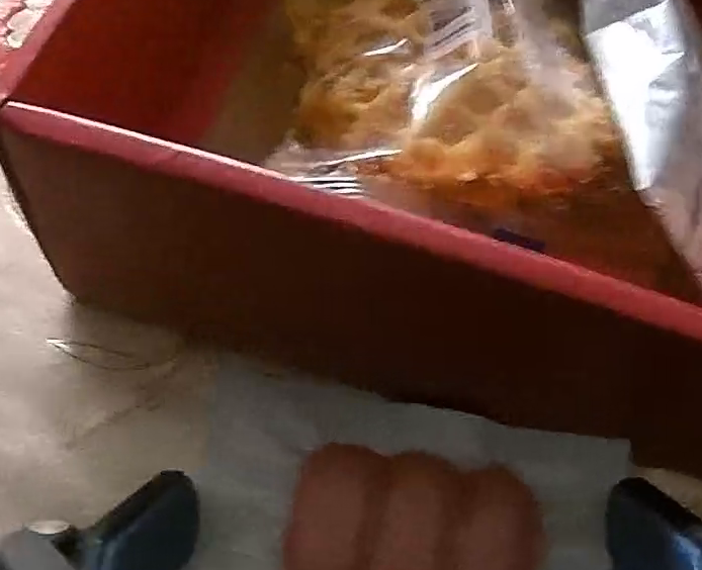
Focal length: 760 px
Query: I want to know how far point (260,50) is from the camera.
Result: ~20.6 cm.
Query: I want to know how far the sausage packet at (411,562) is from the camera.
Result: ~13.8 cm.
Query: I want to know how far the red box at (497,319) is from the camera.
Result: ~12.4 cm.
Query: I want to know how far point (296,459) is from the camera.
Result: ~16.0 cm.
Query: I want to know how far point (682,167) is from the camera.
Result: ~15.1 cm.
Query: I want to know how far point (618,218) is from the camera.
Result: ~16.8 cm.
